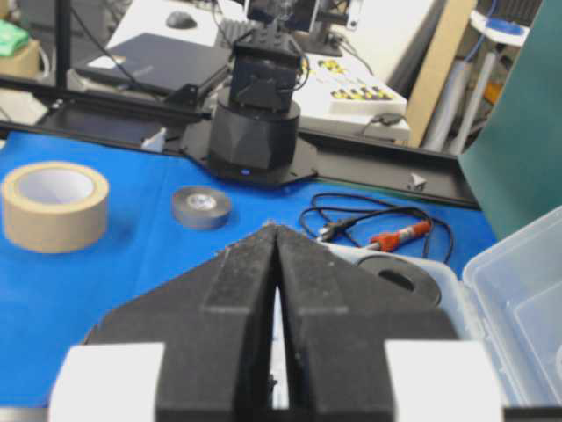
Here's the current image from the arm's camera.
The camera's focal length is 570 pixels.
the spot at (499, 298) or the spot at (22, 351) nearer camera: spot at (22, 351)
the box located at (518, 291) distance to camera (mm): 560
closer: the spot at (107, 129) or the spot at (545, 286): spot at (545, 286)
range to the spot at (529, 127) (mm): 729
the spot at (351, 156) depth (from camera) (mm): 912
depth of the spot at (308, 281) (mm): 96
